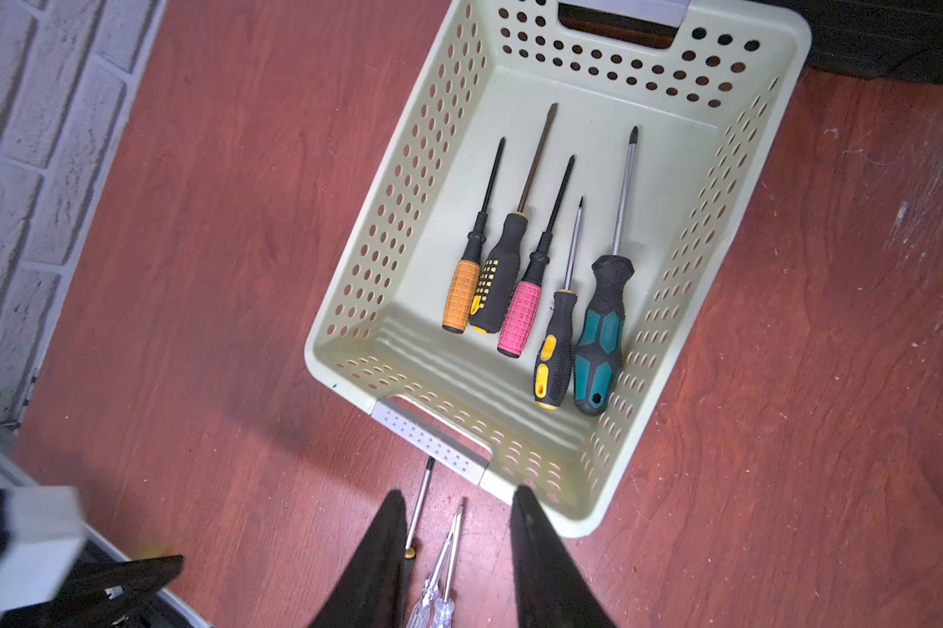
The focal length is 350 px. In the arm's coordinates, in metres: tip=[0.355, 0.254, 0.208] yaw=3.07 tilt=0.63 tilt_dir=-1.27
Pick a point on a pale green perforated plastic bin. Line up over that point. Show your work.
Pale green perforated plastic bin: at (704, 94)
Spot straight below the gripper: (520, 402)
Error right in the picture ~ 0.135 m
Error up in the picture ~ 0.207 m
Picture right, in the arm's axes = (cos(yaw), sin(yaw)) = (cos(3.07), sin(3.07)) = (-0.997, 0.072)
Picture up, in the arm's axes = (-sin(yaw), cos(yaw)) = (-0.072, -0.997)
Move = error right * picture right + error up * picture up = 0.135 * (-0.997, 0.072) + 0.207 * (-0.072, -0.997) = (-0.149, -0.197) m
Goal = tip + move = (0.355, 0.254) + (-0.149, -0.197) = (0.206, 0.057) m
Length of the move = sqrt((-0.149)**2 + (-0.197)**2) = 0.247 m
Lined up before the move (within 0.02 m)? 0.247 >= 0.02, so no
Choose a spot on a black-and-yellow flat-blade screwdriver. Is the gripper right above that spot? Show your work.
Black-and-yellow flat-blade screwdriver: at (497, 281)
Spot straight below the gripper: (520, 402)
Error right in the picture ~ -0.014 m
Error up in the picture ~ 0.089 m
Picture right, in the arm's axes = (cos(yaw), sin(yaw)) = (cos(3.07), sin(3.07)) = (-0.997, 0.072)
Picture up, in the arm's axes = (-sin(yaw), cos(yaw)) = (-0.072, -0.997)
Move = error right * picture right + error up * picture up = -0.014 * (-0.997, 0.072) + 0.089 * (-0.072, -0.997) = (0.008, -0.090) m
Goal = tip + move = (0.355, 0.254) + (0.008, -0.090) = (0.363, 0.164) m
Length of the move = sqrt(0.008**2 + (-0.090)**2) = 0.090 m
Lined up (within 0.02 m)? 0.090 >= 0.02, so no
